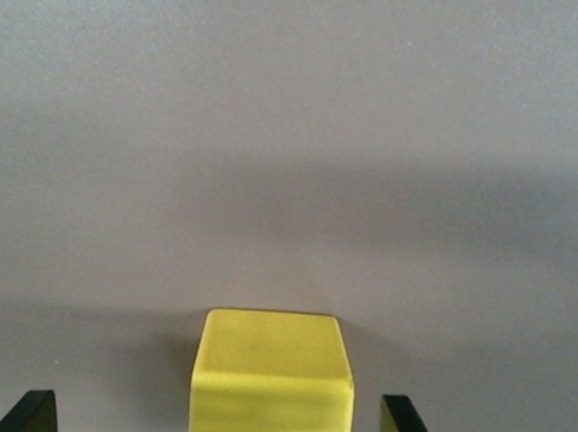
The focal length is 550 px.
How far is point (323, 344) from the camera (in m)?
0.184
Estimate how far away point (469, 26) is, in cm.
18.6
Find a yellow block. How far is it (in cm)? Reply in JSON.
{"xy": [274, 384], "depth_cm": 16.0}
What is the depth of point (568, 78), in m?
0.189
